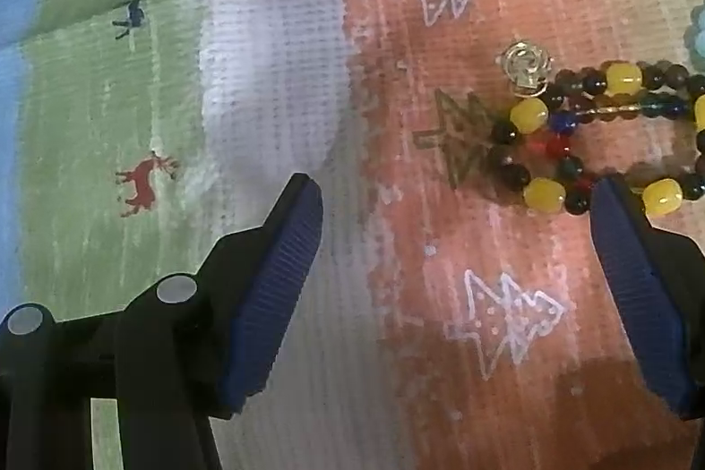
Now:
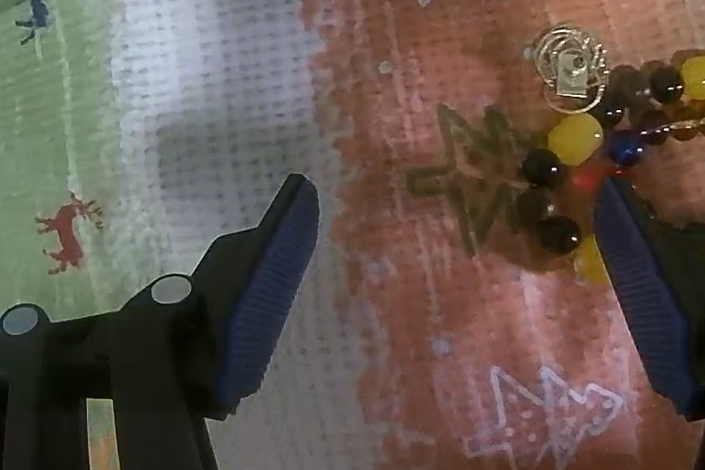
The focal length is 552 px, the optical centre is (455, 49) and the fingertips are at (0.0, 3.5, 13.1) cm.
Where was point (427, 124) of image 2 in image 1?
[427, 101]
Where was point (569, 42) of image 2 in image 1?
[527, 52]
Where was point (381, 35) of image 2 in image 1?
[399, 43]
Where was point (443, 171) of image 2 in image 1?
[437, 133]
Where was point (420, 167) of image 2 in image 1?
[422, 129]
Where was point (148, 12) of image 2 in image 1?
[231, 19]
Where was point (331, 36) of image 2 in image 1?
[364, 43]
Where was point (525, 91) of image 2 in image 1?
[495, 84]
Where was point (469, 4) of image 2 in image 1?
[460, 27]
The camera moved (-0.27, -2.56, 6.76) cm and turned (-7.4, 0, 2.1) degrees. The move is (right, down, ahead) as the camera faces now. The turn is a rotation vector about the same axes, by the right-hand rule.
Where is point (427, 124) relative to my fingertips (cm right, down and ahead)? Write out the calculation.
Match in image 1: (427, 101)
Lens distortion: small
Corrected for the turn = (427, 101) rotated by (7.4, 0, -2.1) degrees = (428, 31)
Shift in y = 31 - 124 = -93 px
Pixels from centre = 31 - 49 = -18 px
Depth = (focal length · move down - pixels from centre · move ahead) / shift = (552 · (-2.56) - (-18) · 6.76) / (-93) = (-1413.12 - (-121.68)) / (-93) = -1291.44 / (-93) = 13.9 cm
Right of the camera = (x - centre x) · depth / focal length = (427 - 455) · 13.9 / 552 = -0.7 cm
Down from the camera = (y - centre y) · depth / focal length = (124 - 49) · 13.9 / 552 = 1.9 cm
From the fingertips = (right, down, depth) - fingertips = (-0.7, 1.9, 13.9) - (0.0, 3.5, 13.1) = (-0.7, -1.6, 0.8) cm
If I closed now, would that point be between the fingertips? maybe
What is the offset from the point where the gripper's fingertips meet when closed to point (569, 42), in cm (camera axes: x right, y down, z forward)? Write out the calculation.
Match in image 1: (527, 52)
Lens distortion: small
Corrected for the turn = (527, 52) rotated by (7.4, 0, -2.1) degrees = (526, -22)
Shift in y = -22 - 42 = -64 px
Pixels from centre = -22 - 49 = -71 px
Depth = (focal length · move down - pixels from centre · move ahead) / shift = (552 · (-2.56) - (-71) · 6.76) / (-64) = (-1413.12 - (-479.96)) / (-64) = -933.16 / (-64) = 14.6 cm
Right of the camera = (x - centre x) · depth / focal length = (569 - 455) · 14.6 / 552 = 3.0 cm
Down from the camera = (y - centre y) · depth / focal length = (42 - 49) · 14.6 / 552 = -0.2 cm
From the fingertips = (right, down, depth) - fingertips = (3.0, -0.2, 14.6) - (0.0, 3.5, 13.1) = (3.0, -3.7, 1.5) cm
If I closed now, would that point be between the fingertips? no
